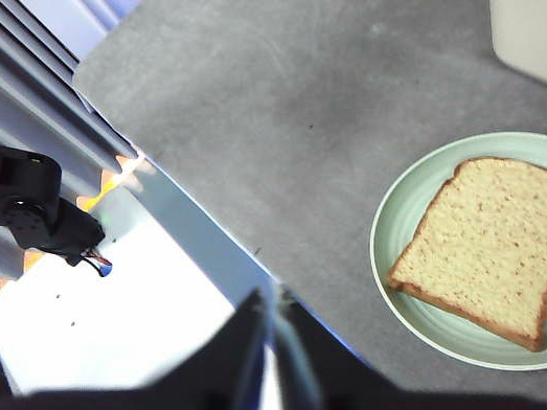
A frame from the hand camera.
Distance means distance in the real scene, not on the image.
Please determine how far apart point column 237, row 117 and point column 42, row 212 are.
Around 245 mm

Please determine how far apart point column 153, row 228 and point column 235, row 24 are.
Around 309 mm

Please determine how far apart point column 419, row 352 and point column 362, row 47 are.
Around 349 mm

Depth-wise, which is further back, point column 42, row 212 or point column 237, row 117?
Point column 237, row 117

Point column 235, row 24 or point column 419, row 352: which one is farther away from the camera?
Point column 235, row 24

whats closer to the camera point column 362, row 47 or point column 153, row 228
Point column 362, row 47

